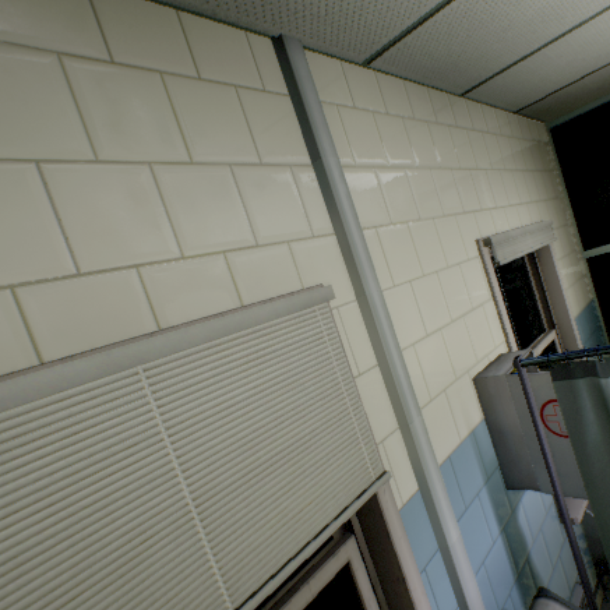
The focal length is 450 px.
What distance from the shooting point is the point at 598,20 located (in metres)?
2.19

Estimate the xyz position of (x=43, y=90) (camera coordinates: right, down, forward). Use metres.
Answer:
(-0.56, -0.46, 1.07)

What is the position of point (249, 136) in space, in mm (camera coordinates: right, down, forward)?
(-163, -519, 1452)

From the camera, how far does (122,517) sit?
0.89m

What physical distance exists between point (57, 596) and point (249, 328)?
0.66 m

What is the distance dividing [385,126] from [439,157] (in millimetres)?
463

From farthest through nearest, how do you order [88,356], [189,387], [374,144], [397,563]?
1. [374,144]
2. [397,563]
3. [189,387]
4. [88,356]

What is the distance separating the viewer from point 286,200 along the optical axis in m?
1.50

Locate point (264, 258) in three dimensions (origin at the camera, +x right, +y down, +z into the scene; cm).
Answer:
(-11, -13, 137)

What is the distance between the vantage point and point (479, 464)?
1946 mm

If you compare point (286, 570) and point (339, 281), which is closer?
point (286, 570)

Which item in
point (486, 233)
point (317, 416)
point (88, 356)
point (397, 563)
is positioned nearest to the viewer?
point (88, 356)

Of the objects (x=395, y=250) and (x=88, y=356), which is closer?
(x=88, y=356)

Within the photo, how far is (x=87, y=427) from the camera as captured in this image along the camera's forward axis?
0.89 metres

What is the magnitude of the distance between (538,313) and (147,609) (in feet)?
11.0

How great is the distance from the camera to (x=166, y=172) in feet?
4.02

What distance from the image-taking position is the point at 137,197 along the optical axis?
1152mm

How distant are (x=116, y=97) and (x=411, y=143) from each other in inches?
55.6

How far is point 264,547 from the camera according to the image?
1.07 m

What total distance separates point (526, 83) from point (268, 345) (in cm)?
265

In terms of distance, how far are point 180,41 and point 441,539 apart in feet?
6.09

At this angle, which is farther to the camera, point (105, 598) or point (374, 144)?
point (374, 144)

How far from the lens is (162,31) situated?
1.33m
